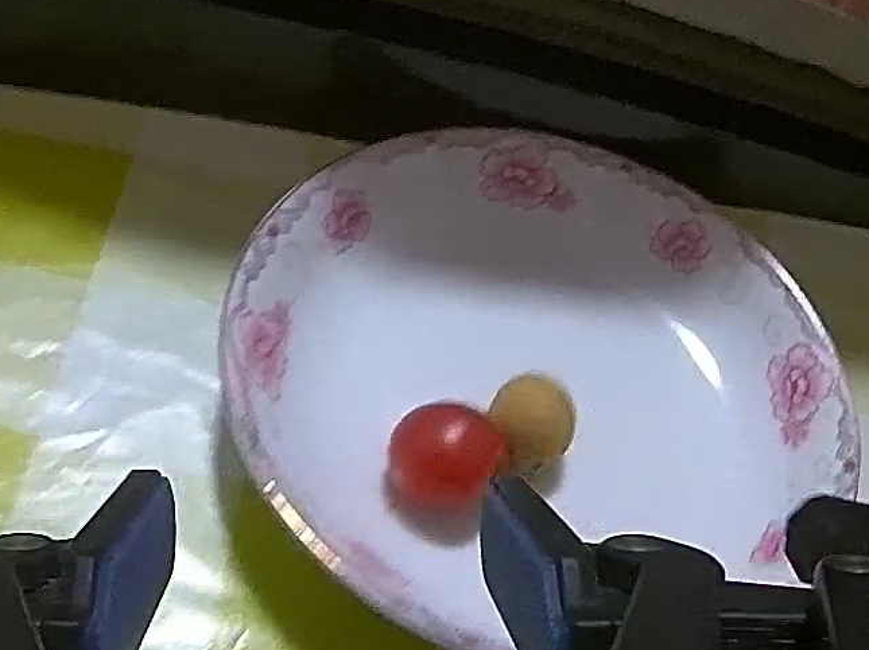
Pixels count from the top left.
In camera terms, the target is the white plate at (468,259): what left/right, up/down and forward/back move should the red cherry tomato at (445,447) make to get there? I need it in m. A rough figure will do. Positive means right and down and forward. (0.01, -0.05, 0.07)
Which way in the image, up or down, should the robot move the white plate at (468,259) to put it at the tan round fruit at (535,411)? down
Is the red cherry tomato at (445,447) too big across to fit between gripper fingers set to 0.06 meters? no
